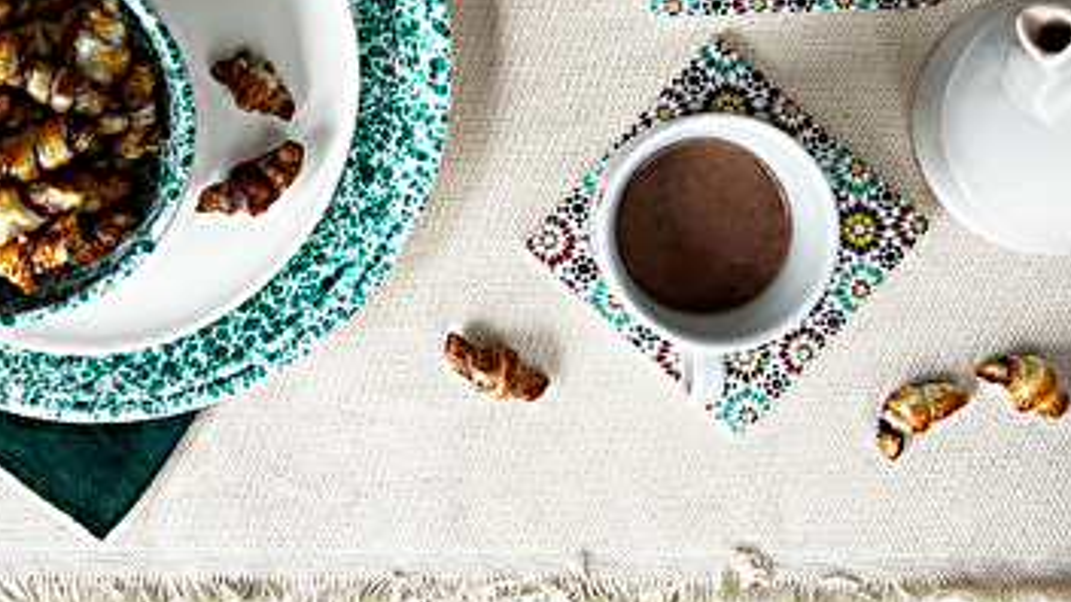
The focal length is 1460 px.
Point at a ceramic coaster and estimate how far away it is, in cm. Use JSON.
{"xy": [856, 211], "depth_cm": 51.0}
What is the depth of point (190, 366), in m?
0.495
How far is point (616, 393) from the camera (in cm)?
52.0
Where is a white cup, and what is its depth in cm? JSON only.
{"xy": [789, 278], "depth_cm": 48.5}
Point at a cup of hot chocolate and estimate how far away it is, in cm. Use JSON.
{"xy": [716, 238], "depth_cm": 49.7}
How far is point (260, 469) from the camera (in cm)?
52.4
